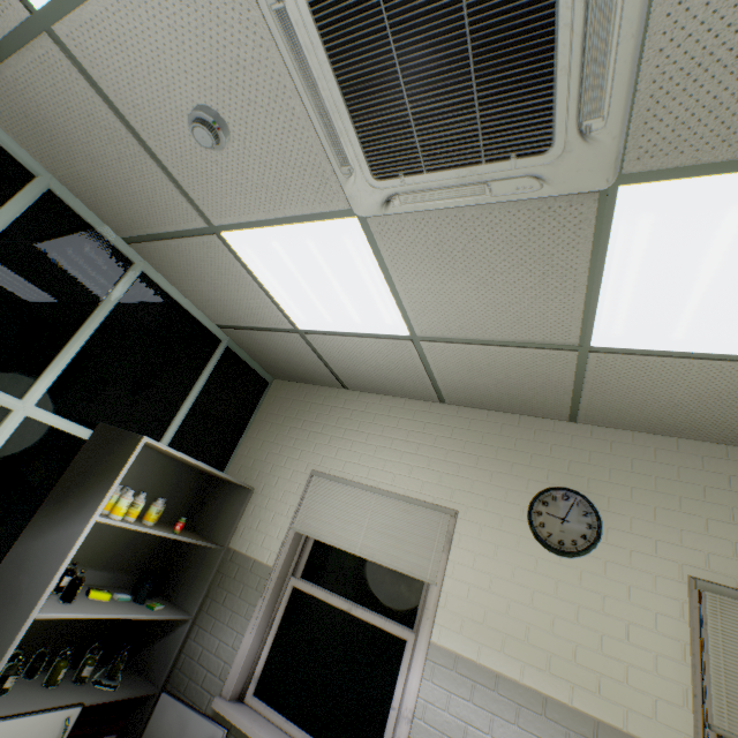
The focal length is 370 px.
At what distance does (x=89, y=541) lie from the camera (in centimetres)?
265

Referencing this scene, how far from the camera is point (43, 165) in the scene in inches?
87.7

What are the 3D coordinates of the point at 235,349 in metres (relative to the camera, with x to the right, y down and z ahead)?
(-1.34, -0.19, 3.70)

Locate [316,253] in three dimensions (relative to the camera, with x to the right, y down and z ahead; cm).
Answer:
(-30, -66, 209)

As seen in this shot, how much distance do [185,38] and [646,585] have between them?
11.4ft

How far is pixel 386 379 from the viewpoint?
3.23 metres

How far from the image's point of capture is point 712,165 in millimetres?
1143

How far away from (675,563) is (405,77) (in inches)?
113

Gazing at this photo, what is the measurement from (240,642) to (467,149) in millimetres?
3515

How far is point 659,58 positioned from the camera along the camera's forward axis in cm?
97

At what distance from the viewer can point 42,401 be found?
2395mm

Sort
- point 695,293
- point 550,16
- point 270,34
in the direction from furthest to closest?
1. point 695,293
2. point 270,34
3. point 550,16

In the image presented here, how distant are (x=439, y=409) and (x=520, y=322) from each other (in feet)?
4.62

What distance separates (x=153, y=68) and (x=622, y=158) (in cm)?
177

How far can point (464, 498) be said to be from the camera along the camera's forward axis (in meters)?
2.80

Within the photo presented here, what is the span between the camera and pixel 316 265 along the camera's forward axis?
2.19 m

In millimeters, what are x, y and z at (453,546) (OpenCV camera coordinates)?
(610, 1274, 2656)

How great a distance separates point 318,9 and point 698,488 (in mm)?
3122

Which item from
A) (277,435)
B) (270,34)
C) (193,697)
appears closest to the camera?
(270,34)

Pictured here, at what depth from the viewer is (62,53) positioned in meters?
1.54

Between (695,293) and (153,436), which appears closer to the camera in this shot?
(695,293)

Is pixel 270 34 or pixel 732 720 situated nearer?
pixel 270 34

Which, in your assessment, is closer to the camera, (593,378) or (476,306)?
(476,306)
